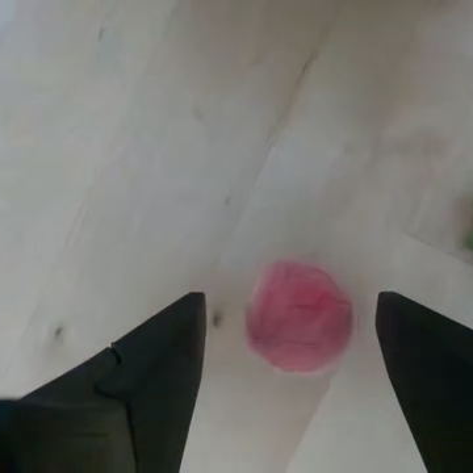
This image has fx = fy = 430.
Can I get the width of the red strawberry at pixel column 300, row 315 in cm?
3.1
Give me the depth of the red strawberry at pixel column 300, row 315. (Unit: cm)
11.9
